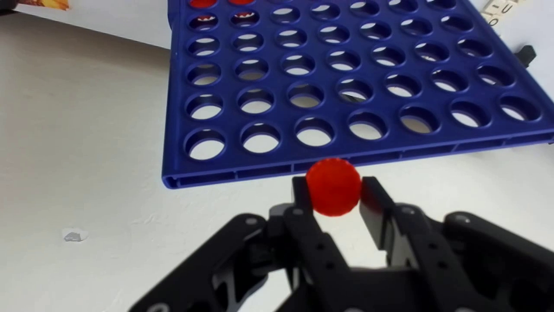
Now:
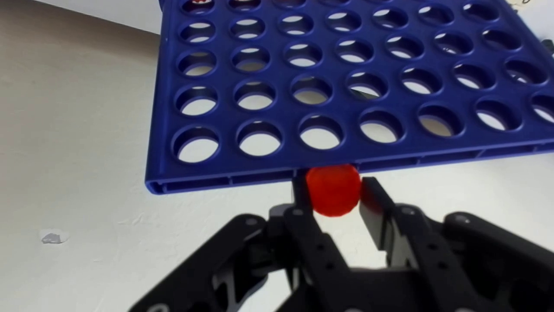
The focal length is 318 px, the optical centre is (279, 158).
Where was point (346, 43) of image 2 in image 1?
[336, 54]
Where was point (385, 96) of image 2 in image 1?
[370, 99]
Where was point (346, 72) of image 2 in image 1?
[336, 79]
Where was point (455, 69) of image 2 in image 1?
[434, 74]
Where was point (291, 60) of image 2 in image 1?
[287, 70]
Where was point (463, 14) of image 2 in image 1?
[441, 26]
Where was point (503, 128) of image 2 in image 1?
[475, 125]
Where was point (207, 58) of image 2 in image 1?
[212, 69]
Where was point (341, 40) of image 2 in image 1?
[331, 51]
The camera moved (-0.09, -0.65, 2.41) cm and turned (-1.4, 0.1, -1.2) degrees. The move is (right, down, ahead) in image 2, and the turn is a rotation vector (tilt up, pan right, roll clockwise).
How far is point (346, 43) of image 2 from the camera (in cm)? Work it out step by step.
In image 1: (336, 54)
Lens distortion: small
Corrected for the turn = (336, 54) rotated by (1.4, -0.1, 1.2) degrees = (338, 47)
Disparity in x = 338 - 346 = -8 px, too small to triangulate
Depth ≈ 21.4 cm
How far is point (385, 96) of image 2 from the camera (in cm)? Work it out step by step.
In image 1: (370, 99)
Lens distortion: small
Corrected for the turn = (370, 99) rotated by (1.4, -0.1, 1.2) degrees = (371, 93)
Disparity in x = 371 - 385 = -14 px
Pixels from centre = 371 - 279 = 92 px
Depth = (focal length × move right - pixels from centre × move ahead) / disparity = (318 × (-0.09) - 92 × 2.41) / (-14) = (-28.62 - 221.72) / (-14) = -250.34 / (-14) = 17.9 cm
